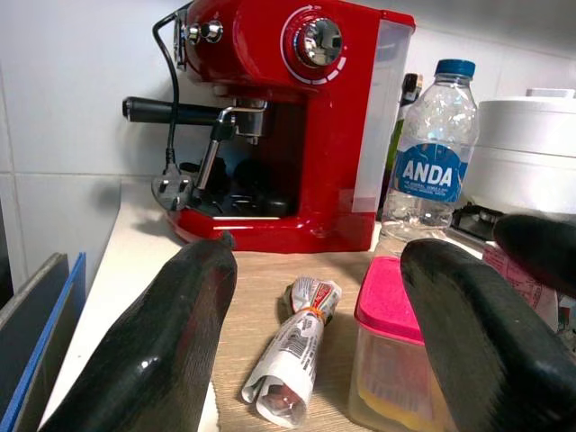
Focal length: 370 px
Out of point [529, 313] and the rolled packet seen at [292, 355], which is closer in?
point [529, 313]
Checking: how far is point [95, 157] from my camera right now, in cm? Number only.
53.0
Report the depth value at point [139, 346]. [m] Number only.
0.058
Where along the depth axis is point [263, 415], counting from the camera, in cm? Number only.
19.2
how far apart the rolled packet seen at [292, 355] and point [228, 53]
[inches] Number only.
11.3
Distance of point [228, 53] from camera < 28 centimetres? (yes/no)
No
